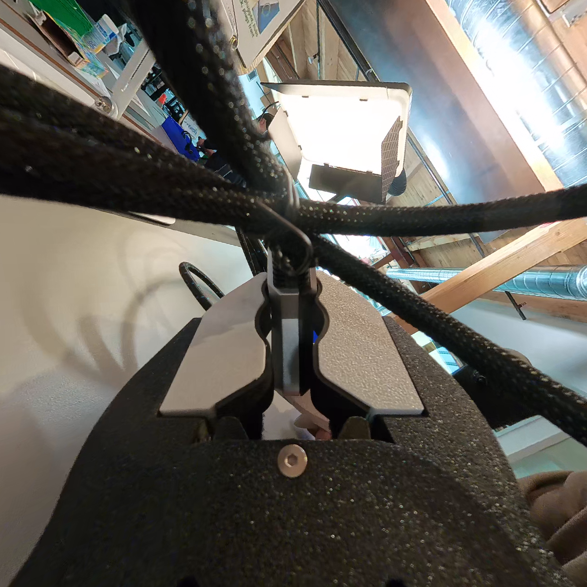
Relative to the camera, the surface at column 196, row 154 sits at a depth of 2.171 metres.
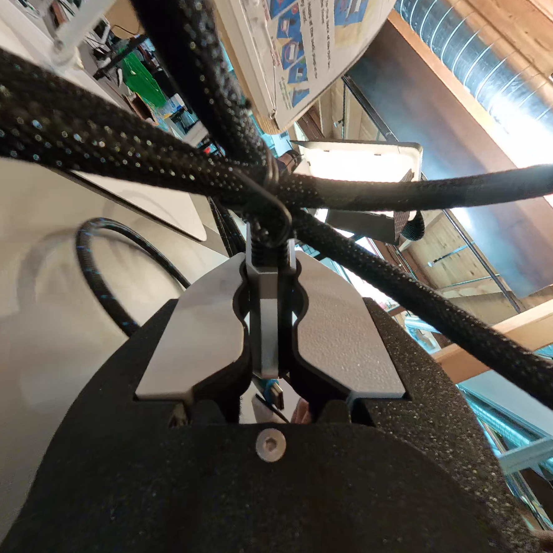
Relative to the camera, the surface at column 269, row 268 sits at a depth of 0.092 metres.
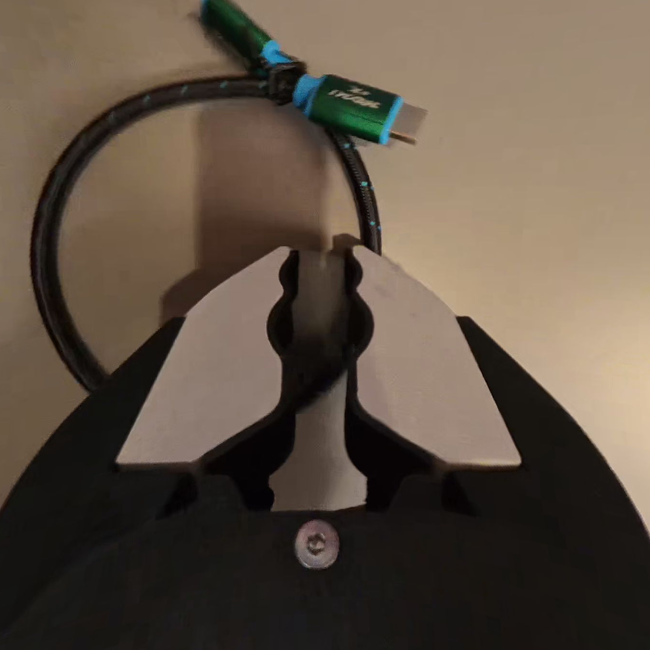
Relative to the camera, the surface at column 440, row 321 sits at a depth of 0.094 metres.
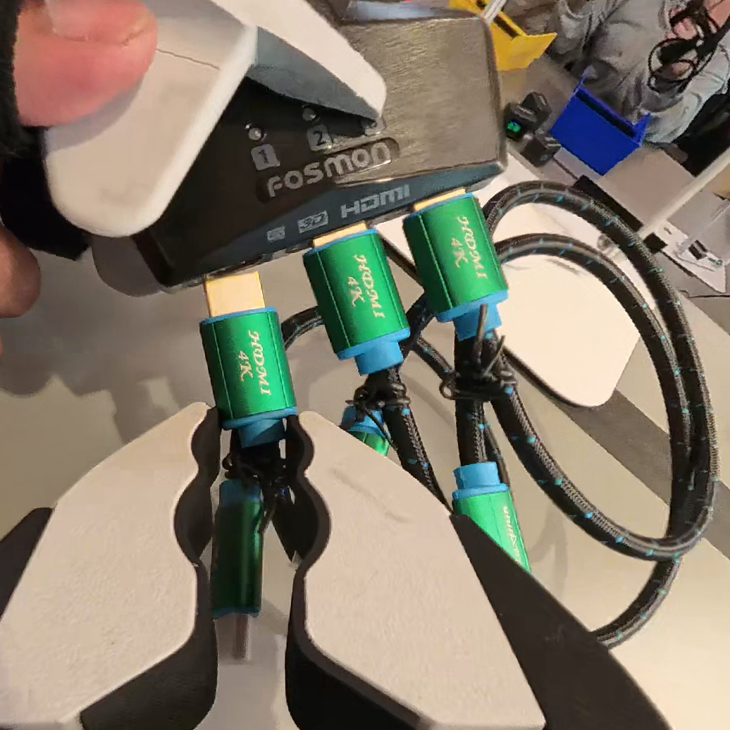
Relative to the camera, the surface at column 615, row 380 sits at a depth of 0.334 metres.
